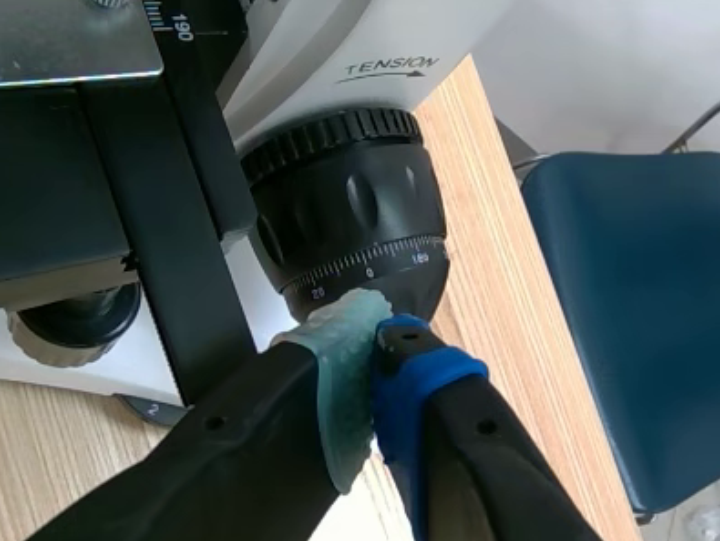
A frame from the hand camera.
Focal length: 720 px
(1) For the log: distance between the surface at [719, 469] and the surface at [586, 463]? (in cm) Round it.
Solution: Approximately 59 cm.
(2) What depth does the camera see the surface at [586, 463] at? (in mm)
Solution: The camera is 372 mm from the surface at [586, 463].
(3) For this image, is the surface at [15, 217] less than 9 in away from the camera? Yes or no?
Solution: yes
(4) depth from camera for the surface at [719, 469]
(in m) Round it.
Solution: That's 0.84 m.
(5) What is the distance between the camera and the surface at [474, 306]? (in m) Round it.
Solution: It's 0.37 m away.
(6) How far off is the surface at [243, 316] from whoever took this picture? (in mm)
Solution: Estimated at 126 mm.
